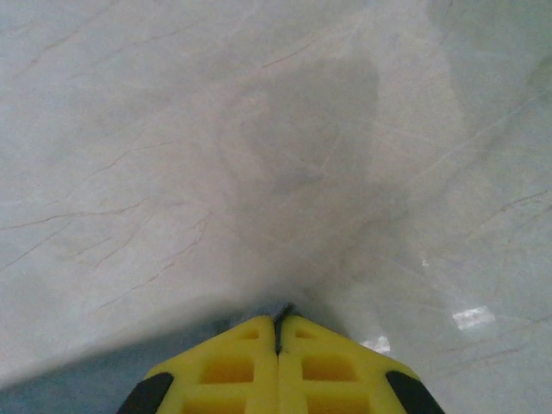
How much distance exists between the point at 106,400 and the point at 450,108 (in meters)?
0.151

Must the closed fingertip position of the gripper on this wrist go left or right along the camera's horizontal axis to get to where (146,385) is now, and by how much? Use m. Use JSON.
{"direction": "left", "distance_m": 0.024}

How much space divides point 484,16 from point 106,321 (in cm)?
14.2

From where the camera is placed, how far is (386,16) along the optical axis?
8.1 cm

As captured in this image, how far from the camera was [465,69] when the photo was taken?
0.082 meters

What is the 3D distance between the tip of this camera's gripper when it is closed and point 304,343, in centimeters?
2.0

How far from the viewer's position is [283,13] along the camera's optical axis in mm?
84

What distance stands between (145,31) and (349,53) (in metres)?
0.054

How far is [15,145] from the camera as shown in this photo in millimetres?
103

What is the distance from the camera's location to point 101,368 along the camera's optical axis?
12.3 cm

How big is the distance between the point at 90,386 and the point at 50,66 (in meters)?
0.111

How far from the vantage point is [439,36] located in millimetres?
81

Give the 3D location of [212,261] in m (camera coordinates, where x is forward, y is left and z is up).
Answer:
(0.105, 0.018, -0.017)

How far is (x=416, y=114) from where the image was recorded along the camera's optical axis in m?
0.087

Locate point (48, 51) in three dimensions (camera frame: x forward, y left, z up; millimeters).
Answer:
(94, 62, 44)

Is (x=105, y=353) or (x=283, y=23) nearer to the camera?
(x=283, y=23)

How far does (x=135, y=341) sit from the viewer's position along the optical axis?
4.62 inches

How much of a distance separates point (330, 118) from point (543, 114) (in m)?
0.052

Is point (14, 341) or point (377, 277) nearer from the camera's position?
point (377, 277)

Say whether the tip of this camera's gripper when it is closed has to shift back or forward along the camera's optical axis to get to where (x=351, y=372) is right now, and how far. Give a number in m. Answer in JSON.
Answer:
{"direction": "back", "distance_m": 0.025}

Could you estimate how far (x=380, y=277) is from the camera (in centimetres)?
10.0

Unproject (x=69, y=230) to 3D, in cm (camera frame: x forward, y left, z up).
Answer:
(10.9, 6.5, -0.7)

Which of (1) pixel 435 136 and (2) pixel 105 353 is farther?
(2) pixel 105 353

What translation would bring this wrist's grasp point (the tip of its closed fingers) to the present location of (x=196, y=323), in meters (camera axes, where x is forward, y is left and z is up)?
(0.020, 0.027, -0.003)

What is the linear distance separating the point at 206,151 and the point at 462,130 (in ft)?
0.224
